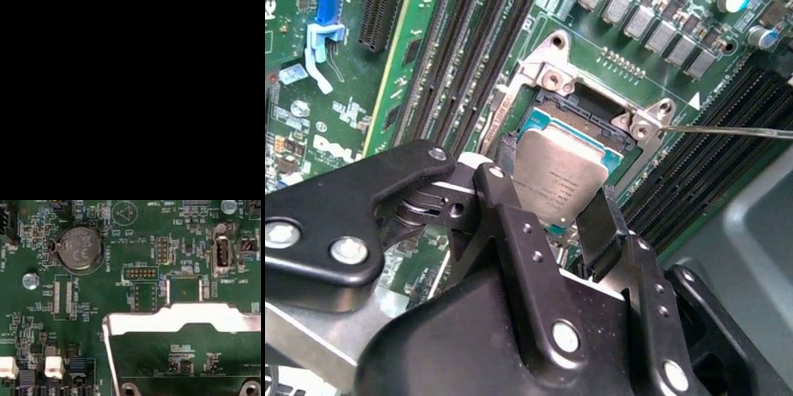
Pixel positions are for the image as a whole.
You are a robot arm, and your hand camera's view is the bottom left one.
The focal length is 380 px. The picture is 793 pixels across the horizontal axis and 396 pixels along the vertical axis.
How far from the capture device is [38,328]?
180 mm

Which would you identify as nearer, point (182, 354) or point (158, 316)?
point (158, 316)

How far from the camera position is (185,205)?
18.2 cm

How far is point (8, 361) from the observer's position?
0.526ft

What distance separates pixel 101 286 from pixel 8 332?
1.90 inches

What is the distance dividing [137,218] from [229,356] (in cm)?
7.8

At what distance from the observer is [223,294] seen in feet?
0.571

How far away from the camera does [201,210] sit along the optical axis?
7.15 inches

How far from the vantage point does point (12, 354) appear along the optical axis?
18.0cm

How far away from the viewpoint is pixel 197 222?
18.0cm

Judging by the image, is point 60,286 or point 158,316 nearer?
point 158,316

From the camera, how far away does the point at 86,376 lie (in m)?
0.159

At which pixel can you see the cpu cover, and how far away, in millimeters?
(195,318), 116 millimeters

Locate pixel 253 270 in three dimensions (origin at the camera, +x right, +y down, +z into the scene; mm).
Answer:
(58, -13, 173)

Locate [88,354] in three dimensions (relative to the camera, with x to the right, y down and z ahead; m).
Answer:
(-0.019, 0.026, 0.176)

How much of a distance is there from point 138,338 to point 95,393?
3.1 cm

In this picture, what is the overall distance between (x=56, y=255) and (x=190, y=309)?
0.284 ft

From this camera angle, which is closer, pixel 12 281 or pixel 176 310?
pixel 176 310
